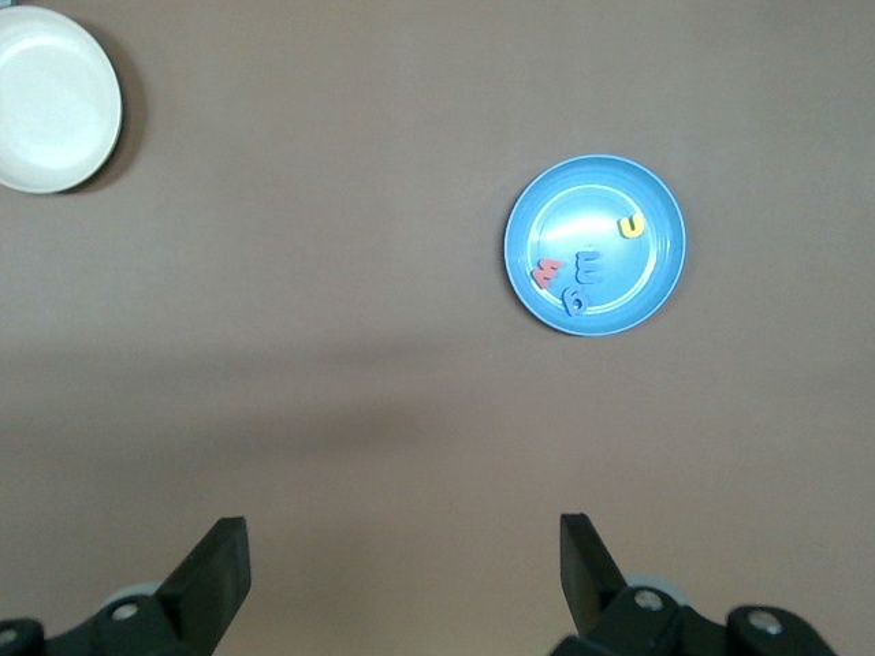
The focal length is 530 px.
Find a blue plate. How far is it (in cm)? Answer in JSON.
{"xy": [594, 238], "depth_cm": 59.9}
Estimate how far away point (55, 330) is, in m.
0.65
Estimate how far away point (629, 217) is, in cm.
59.2
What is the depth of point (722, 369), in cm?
61.3
